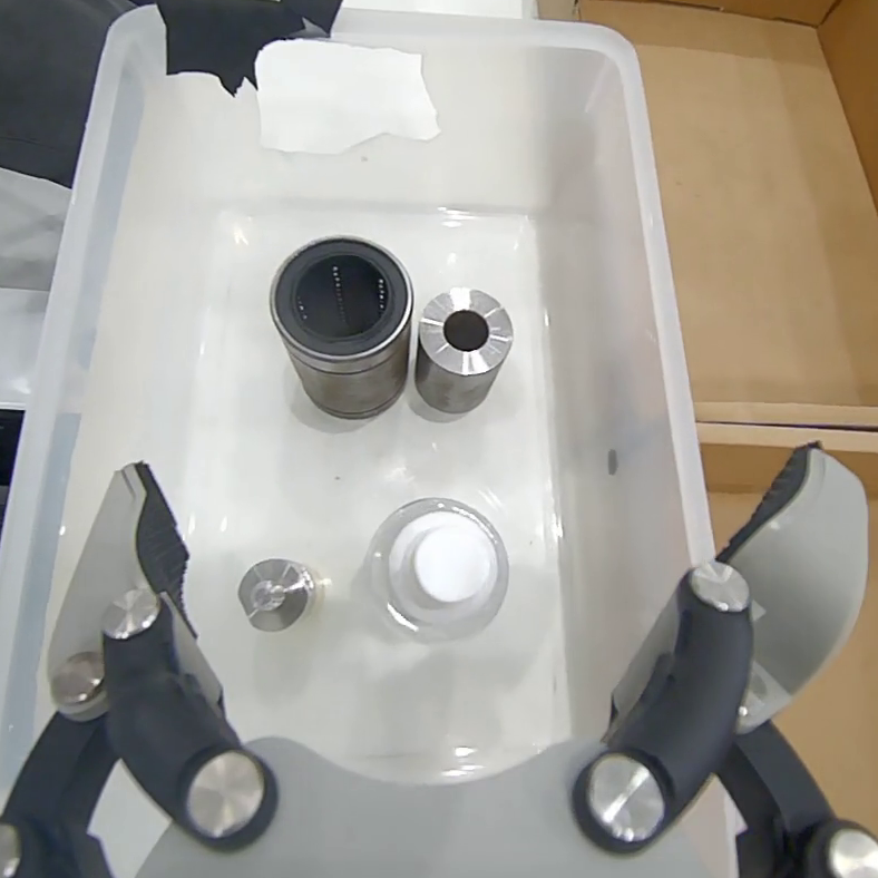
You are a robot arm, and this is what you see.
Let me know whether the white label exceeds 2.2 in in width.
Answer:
no
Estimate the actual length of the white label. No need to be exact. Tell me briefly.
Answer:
About 3 in, I think.
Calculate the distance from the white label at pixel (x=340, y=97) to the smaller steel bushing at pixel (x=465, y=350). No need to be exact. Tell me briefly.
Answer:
Around 5 in, point to point.
